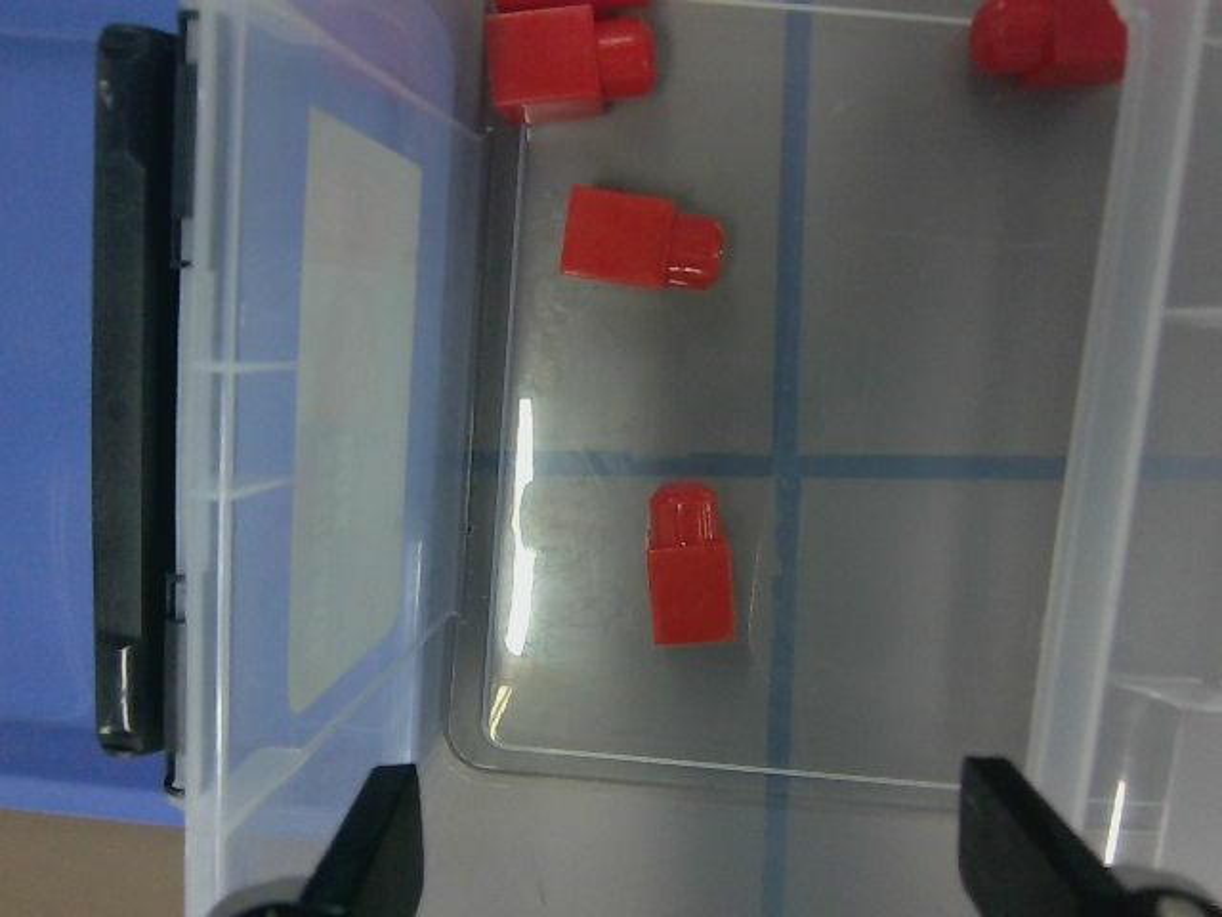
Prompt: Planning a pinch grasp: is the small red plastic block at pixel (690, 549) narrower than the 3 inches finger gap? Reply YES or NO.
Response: YES.

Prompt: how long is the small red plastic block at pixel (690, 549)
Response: About 2.4 inches.

